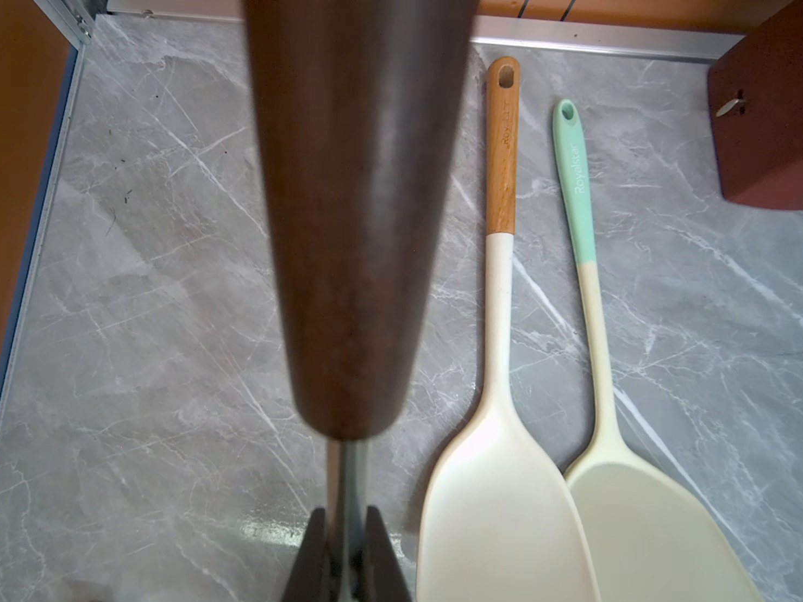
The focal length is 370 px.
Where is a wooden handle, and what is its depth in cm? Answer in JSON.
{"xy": [505, 71], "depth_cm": 25.8}
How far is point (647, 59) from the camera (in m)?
0.274
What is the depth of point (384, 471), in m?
0.238
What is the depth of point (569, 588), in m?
0.196
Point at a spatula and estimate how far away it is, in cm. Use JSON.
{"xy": [682, 601], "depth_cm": 20.2}
